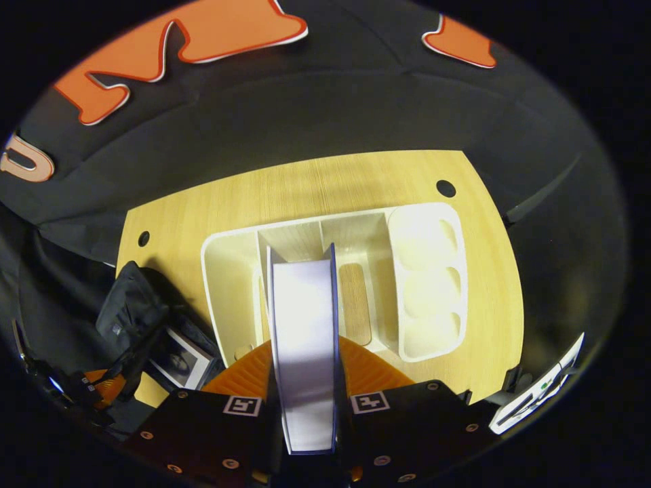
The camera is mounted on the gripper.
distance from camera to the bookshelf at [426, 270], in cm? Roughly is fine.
25
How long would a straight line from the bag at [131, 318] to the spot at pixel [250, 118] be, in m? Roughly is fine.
0.52
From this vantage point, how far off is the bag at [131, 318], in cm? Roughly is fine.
30
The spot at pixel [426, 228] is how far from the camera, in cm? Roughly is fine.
26
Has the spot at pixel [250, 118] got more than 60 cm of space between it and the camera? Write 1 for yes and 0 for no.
0
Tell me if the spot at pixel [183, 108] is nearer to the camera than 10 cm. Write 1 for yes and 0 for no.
0
